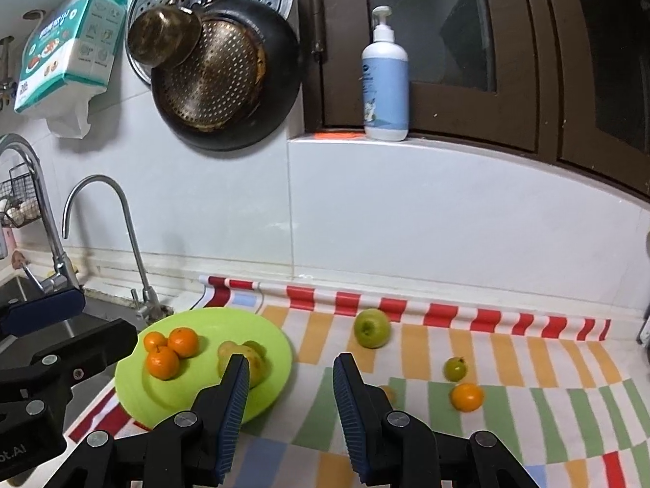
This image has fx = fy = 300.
> Coming at the green apple at pixel (372, 323) from the side opposite the tap at pixel (152, 310): is that the right or left in the camera image?
Right
> If this photo were rotated 90 degrees clockwise, would the green apple at pixel (372, 323) end up below or above the orange fruit at pixel (181, 341)?
Below
> Which way, left or right, is the correct direction to pan the camera to centre the orange fruit at pixel (181, 341)?
Left
